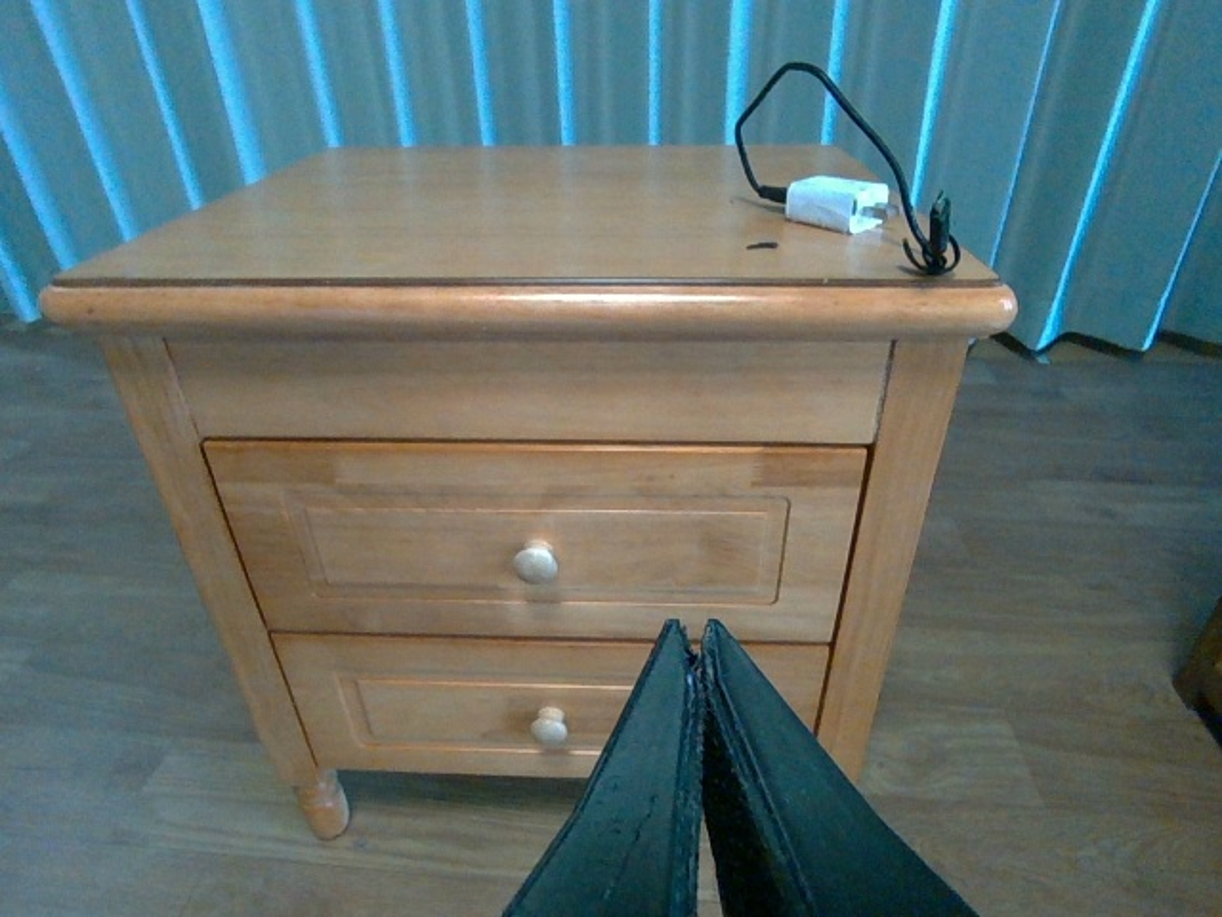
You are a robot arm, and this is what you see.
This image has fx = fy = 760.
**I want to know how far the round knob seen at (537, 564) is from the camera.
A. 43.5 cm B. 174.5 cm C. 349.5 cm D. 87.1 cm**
A.

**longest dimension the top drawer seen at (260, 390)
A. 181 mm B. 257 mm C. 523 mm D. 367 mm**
D.

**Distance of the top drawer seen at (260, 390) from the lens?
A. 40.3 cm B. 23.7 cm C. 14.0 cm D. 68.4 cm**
A.

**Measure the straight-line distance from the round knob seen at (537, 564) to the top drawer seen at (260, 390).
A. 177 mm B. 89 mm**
A.

